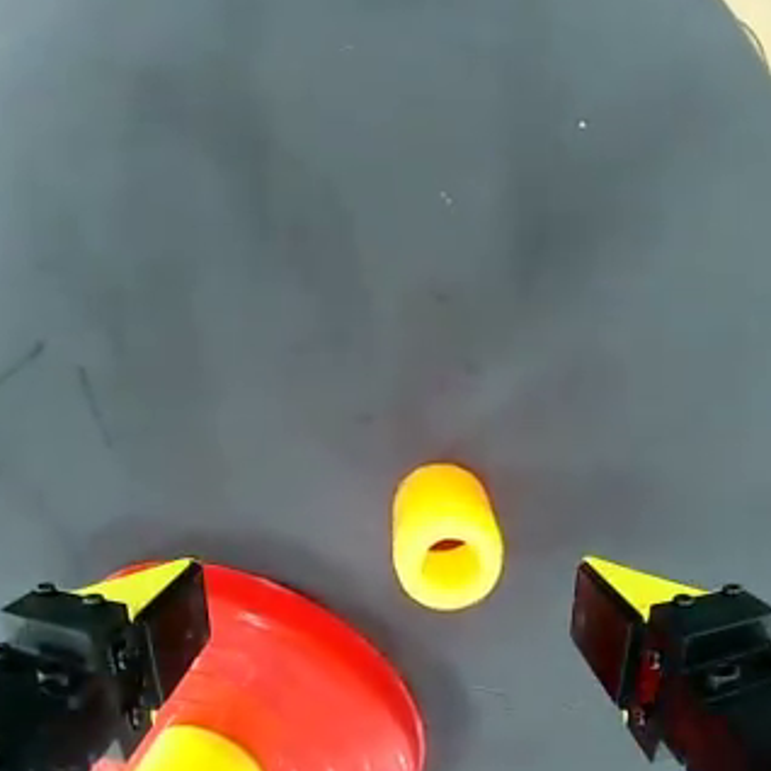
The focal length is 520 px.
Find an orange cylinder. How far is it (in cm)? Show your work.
Pixel: (449, 532)
Opposite edges: (393, 538), (500, 538)
Apparent span = 500 - 393 = 107 px
Physical span ≈ 2.7 cm
Distance = focal length · physical span / apparent span = 520 · 2.7 / 107 = 13.1 cm
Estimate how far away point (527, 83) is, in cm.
16.0
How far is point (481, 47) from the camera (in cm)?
16.0
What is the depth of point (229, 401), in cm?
17.0
